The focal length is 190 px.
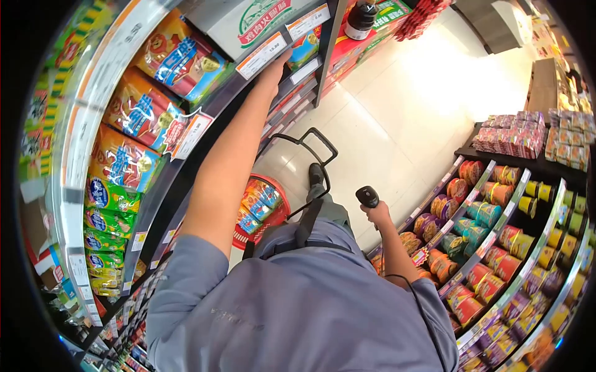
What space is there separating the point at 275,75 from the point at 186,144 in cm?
21.9

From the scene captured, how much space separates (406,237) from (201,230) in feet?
4.269

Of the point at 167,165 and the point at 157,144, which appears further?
the point at 167,165

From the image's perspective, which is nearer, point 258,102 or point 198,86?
point 198,86

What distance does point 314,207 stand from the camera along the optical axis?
1.671 feet

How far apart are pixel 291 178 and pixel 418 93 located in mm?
1317

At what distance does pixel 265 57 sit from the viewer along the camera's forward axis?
26.2 cm

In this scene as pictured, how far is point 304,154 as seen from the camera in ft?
4.027

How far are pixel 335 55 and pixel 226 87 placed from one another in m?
0.568

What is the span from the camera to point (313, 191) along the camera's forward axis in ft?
3.989

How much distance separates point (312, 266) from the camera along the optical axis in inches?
12.45

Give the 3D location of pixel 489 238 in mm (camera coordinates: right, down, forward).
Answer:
(876, 261, 599)

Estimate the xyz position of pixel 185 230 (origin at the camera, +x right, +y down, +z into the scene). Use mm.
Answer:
(-188, 68, 234)

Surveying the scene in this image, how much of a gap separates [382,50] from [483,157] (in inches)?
46.46

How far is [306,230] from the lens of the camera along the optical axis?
1.368ft

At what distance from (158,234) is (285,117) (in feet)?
2.391

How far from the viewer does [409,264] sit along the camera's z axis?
0.421m

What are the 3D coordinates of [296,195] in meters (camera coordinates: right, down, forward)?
(-0.100, 0.066, 1.268)

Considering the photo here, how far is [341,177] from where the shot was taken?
1.365m

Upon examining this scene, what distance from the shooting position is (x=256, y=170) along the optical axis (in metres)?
1.210
